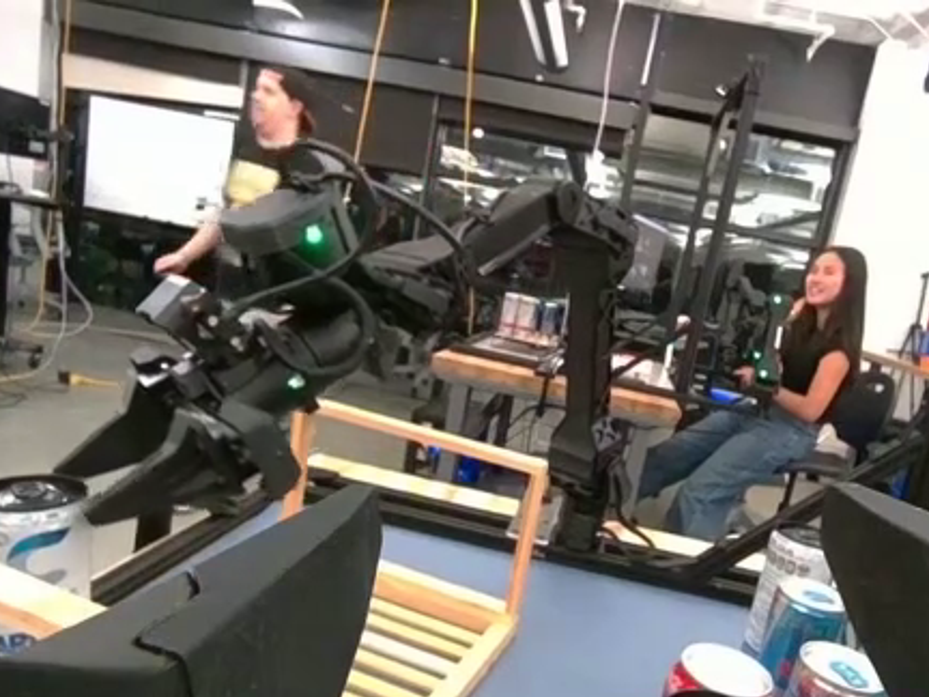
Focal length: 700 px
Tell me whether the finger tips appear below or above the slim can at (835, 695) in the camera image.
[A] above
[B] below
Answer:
A
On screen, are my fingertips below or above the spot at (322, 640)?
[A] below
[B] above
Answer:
B
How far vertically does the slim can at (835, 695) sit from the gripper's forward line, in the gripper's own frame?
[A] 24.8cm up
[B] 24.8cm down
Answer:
B
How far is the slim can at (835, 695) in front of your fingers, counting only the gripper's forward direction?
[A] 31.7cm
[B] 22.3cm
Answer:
B
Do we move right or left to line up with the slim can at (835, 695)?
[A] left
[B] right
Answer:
B
